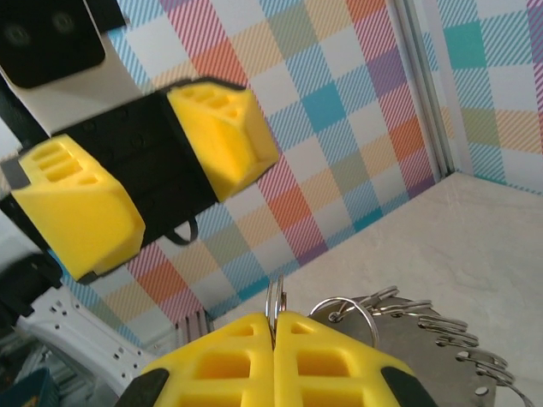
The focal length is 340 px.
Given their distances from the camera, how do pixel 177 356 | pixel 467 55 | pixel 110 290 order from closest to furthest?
pixel 177 356 → pixel 467 55 → pixel 110 290

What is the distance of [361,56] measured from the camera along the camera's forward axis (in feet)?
2.479

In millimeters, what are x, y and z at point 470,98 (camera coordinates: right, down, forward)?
(426, -226, 720)

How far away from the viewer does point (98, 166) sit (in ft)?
0.350

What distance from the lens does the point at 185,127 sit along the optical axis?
0.517 ft

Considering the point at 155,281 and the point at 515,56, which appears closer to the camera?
the point at 515,56

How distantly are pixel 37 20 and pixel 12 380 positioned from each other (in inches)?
49.55

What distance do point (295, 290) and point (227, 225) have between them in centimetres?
21.2

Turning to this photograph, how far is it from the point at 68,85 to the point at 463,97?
79.6cm

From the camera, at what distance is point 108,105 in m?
0.168

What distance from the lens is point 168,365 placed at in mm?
65

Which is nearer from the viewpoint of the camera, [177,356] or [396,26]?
[177,356]

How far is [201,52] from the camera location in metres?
0.661

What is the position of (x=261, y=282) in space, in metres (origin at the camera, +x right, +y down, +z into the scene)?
(-0.025, 0.201, 0.858)

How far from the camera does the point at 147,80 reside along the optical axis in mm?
648

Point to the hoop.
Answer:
[443,340]

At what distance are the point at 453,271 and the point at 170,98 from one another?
0.601m

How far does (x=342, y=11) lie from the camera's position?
0.714 m
